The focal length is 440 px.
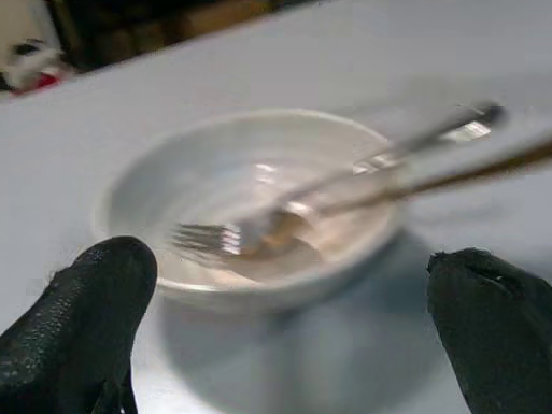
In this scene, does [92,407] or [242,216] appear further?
[242,216]

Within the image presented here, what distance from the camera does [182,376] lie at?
0.707 feet

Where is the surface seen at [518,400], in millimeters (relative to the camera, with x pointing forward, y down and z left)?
(73, 32, -40)

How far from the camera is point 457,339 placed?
0.301 ft

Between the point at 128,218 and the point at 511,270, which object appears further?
the point at 128,218

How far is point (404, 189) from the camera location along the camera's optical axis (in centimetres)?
20.8

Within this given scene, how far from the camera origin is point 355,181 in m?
0.253

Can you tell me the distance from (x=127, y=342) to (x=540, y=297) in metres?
0.074

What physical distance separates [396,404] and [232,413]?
0.073 meters

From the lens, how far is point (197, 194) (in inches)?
11.17

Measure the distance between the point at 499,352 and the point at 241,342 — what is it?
0.167 m

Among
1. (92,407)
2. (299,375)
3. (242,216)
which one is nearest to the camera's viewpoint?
(92,407)

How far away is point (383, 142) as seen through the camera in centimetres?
24.5

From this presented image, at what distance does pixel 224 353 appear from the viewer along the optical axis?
22.4 cm

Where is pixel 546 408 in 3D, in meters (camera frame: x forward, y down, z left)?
(0.067, 0.030, -0.040)

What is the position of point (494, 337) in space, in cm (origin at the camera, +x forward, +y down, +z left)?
(7.9, 2.3, -3.9)

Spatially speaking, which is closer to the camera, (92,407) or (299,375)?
(92,407)

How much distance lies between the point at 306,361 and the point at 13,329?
0.172 m

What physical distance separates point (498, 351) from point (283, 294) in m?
0.108

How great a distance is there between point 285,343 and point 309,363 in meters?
0.017

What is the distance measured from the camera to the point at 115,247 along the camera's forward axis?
8.5cm

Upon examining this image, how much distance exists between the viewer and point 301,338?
226mm

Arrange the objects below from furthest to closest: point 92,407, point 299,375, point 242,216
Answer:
point 242,216 > point 299,375 > point 92,407
